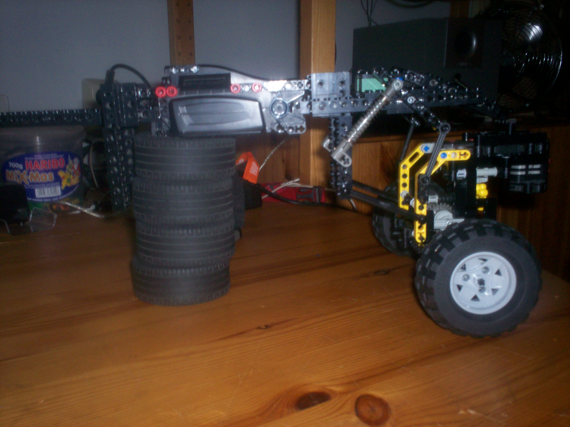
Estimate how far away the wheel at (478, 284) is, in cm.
41.0
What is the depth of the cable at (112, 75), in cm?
46.7
